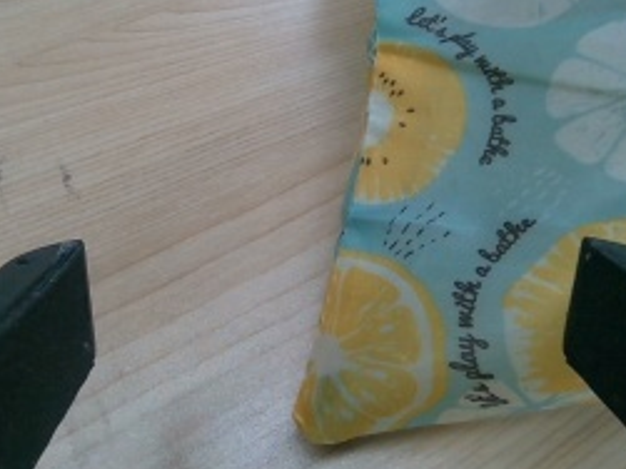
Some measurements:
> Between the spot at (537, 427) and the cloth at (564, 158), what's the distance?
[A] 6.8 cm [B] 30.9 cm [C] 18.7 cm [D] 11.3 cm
[A] 6.8 cm
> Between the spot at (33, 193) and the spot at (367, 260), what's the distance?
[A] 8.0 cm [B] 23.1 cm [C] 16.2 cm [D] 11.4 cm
[D] 11.4 cm
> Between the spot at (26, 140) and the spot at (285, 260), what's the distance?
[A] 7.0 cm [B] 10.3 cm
[B] 10.3 cm
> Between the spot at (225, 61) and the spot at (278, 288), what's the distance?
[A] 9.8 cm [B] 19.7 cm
[A] 9.8 cm
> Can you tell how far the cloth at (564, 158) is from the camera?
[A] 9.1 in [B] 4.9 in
[B] 4.9 in
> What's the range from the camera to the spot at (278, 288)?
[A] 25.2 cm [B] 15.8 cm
[B] 15.8 cm
